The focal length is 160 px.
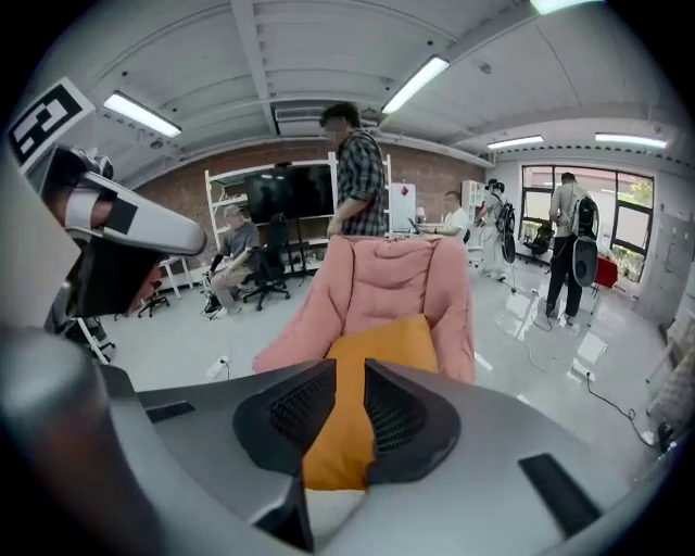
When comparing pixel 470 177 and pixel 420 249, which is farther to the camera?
pixel 470 177

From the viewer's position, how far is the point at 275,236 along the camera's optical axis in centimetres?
186.7

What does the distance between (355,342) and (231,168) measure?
3.684m

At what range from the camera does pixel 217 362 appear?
1.086 m

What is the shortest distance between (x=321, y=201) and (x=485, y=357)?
2.597m

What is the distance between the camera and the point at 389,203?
2.703m

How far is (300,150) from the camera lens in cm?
256.1

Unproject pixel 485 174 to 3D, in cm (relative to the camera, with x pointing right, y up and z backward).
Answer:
(413.9, 319.8, -356.4)

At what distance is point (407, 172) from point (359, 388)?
13.359 ft

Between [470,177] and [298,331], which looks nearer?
[298,331]

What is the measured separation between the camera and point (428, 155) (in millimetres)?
3112

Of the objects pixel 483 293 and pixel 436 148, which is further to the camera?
pixel 436 148

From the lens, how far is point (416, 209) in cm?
312.7

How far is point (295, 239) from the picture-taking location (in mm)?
2955

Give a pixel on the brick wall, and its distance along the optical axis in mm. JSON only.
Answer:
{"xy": [433, 174], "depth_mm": 3282}

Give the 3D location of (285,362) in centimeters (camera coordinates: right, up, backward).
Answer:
(-19.1, -24.7, -45.1)

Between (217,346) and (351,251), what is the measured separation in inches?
61.49

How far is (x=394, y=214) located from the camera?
279.3 centimetres

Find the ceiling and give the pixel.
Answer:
(325,65)
